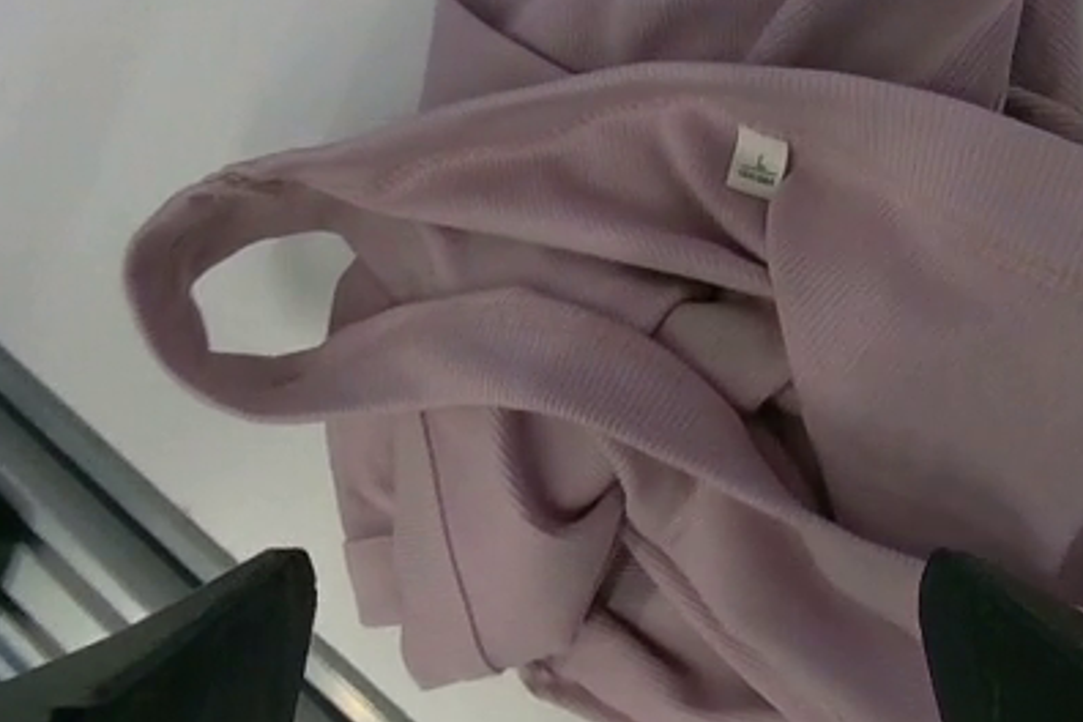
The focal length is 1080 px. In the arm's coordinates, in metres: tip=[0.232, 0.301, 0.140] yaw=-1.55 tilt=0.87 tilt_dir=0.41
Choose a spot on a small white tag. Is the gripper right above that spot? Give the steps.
Small white tag: pixel (758, 159)
Where the gripper would land: (766, 508)
Offset right in the picture ≈ -0.002 m
Offset up in the picture ≈ 0.069 m
Picture right, in the arm's axes = (cos(yaw), sin(yaw)) = (cos(-1.55), sin(-1.55)) = (0.021, -1.000)
Picture up, in the arm's axes = (-sin(yaw), cos(yaw)) = (1.000, 0.021)
Move = offset right · picture right + offset up · picture up = -0.002 · (0.021, -1.000) + 0.069 · (1.000, 0.021) = (0.069, 0.003) m
Target = tip + move = (0.232, 0.301) + (0.069, 0.003) = (0.301, 0.304) m
Distance to move = √(0.069² + 0.003²) = 0.069 m
Lined up (within 0.02 m)? 0.069 ≥ 0.02, so no
